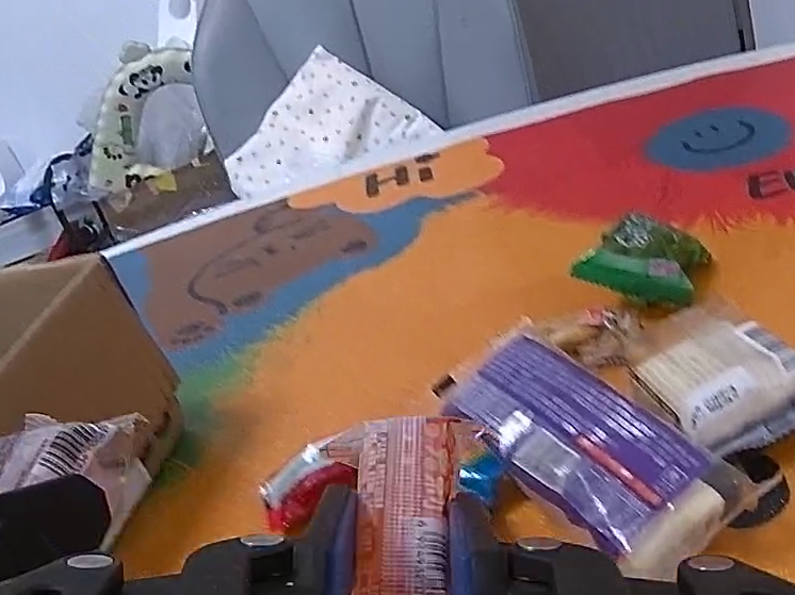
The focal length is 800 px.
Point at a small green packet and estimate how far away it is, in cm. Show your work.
Location: (649, 280)
Opposite edges: (572, 268), (693, 285)
Span in pixels = sqrt((693 - 572)^2 + (285 - 268)^2) = 122 px
Real span: about 5.4 cm
Depth = focal length * real span / span in pixels = 800 * 5.4 / 122 = 35.4 cm
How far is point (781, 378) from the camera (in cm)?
25.1
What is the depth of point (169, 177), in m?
1.79
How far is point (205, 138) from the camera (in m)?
1.81
